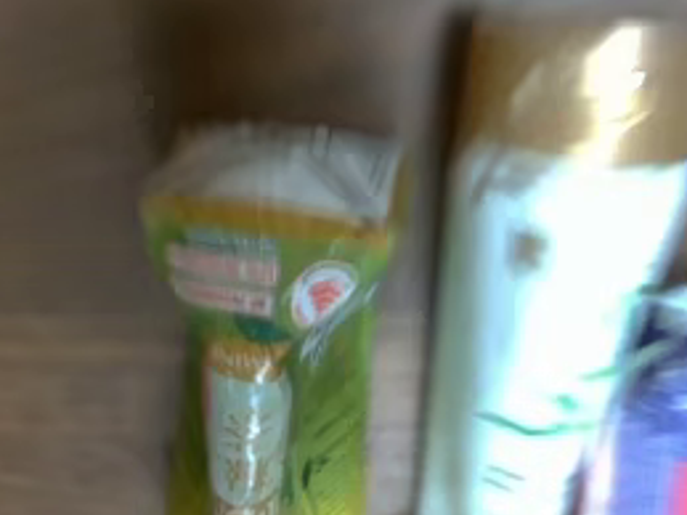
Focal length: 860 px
| depth to the spot at pixel <282, 500> | 8 in |
| depth to the spot at pixel <377, 192> | 7 in |
| depth to the spot at pixel <72, 492> | 10 in |
| depth to the spot at pixel <640, 338> | 7 in |
| depth to the spot at pixel <619, 171> | 7 in |
| depth to the spot at pixel <70, 415> | 10 in |
| the spot at pixel <401, 434> camera depth | 10 in |
